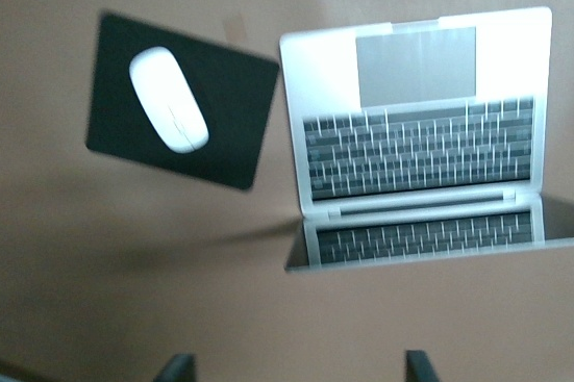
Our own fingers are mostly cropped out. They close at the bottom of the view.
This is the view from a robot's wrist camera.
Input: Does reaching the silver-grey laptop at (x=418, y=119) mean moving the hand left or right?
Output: right
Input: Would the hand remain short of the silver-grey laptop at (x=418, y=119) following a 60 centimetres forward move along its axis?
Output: no
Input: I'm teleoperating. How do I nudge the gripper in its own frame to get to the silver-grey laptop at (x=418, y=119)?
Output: 11.6 centimetres to the right / 14.4 centimetres up / 32.3 centimetres forward
